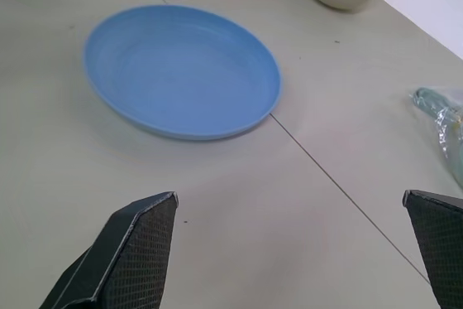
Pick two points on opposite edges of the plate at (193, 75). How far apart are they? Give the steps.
Actual span ~ 20.0 cm
Opposite edges: (87, 40), (276, 103)
Span in pixels = sqrt((276 - 87)**2 + (103 - 40)**2) = 199 px
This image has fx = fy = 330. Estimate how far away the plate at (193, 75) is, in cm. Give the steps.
Depth = focal length * actual span / span in pixels = 330 * 20.0 / 199 = 33.2 cm
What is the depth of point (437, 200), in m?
0.085
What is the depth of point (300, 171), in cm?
33.2
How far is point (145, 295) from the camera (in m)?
0.076
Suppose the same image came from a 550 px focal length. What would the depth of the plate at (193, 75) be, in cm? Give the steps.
Depth = focal length * actual span / span in pixels = 550 * 20.0 / 199 = 55.3 cm
